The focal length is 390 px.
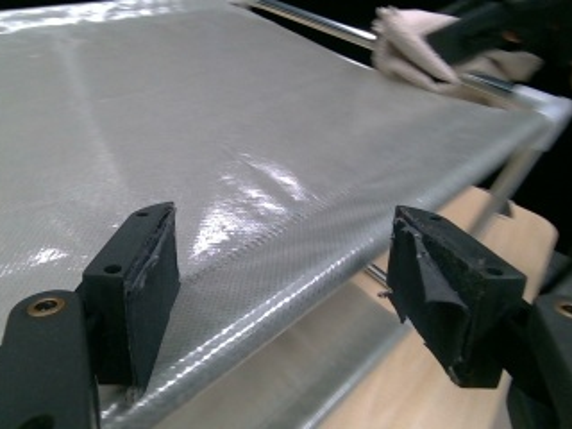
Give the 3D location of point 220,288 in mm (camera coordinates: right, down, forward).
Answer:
(-18, 20, 103)

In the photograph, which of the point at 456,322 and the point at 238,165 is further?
the point at 238,165

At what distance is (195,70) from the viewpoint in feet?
0.91

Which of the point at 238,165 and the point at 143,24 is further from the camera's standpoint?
the point at 143,24

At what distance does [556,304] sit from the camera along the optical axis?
0.224 feet

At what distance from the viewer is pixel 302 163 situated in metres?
0.20

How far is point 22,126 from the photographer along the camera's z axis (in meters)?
0.21

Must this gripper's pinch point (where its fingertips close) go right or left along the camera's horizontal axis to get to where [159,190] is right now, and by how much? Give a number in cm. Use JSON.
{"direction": "left", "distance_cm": 5.9}

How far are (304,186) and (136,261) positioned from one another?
0.406 feet

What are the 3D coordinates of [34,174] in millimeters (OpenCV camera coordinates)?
(-124, -20, 180)

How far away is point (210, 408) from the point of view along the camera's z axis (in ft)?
0.81

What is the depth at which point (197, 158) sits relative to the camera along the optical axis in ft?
0.65

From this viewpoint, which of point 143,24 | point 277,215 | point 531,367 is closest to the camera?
point 531,367

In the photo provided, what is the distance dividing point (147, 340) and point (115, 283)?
1.6cm

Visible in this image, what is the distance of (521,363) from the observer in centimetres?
6.8

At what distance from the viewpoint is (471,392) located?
11.34 inches

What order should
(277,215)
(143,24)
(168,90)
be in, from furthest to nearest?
(143,24)
(168,90)
(277,215)

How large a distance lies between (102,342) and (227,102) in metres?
0.20

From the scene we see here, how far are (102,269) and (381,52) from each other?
0.25 m

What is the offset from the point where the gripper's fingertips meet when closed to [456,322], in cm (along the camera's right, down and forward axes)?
(3.2, 1.4, -3.6)

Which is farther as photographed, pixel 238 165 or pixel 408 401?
pixel 408 401

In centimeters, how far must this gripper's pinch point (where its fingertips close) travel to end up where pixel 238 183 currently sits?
8.0

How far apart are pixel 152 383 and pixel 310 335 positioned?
0.772 feet

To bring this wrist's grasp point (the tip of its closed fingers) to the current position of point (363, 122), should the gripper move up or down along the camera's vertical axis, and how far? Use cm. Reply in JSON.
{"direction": "up", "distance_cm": 6.1}

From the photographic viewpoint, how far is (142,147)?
0.20m

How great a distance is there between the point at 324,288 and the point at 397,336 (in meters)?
0.23

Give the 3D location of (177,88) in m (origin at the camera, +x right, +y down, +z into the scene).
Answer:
(-0.073, -0.085, 0.255)
